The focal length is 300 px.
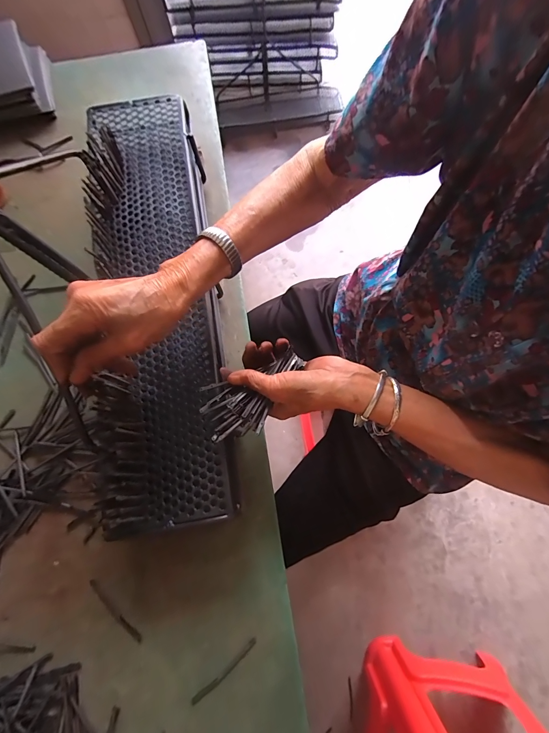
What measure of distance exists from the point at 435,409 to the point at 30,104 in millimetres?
831

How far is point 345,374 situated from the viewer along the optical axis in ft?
0.945

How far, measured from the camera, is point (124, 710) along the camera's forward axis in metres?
0.335

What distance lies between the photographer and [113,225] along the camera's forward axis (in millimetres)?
447

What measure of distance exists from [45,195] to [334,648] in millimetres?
1261

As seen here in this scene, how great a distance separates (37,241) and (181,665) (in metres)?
0.499

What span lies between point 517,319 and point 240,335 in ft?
1.145

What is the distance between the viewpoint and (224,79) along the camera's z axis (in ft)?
4.625

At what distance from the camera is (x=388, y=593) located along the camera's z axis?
831 millimetres

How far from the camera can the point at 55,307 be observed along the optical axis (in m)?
0.528

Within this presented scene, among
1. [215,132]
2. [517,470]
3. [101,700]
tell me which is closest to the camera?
[517,470]

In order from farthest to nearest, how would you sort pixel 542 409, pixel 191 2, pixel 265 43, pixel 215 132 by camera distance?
pixel 265 43 > pixel 191 2 > pixel 215 132 > pixel 542 409

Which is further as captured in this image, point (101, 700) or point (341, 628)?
point (341, 628)

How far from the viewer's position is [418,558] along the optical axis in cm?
85.7

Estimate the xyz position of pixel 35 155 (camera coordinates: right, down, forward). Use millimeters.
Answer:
(-426, -374, 611)

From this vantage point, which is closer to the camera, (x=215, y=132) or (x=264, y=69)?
(x=215, y=132)

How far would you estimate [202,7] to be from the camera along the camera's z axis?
121.1 centimetres

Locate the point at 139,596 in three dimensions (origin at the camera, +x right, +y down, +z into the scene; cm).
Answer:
(-16.7, 29.3, 37.2)

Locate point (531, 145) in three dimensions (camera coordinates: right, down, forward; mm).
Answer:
(148, -123, 172)

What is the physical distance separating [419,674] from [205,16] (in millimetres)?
2207

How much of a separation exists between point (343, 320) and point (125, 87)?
63.7cm

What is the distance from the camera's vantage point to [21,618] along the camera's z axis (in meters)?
0.378

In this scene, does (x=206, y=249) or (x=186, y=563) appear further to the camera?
(x=186, y=563)
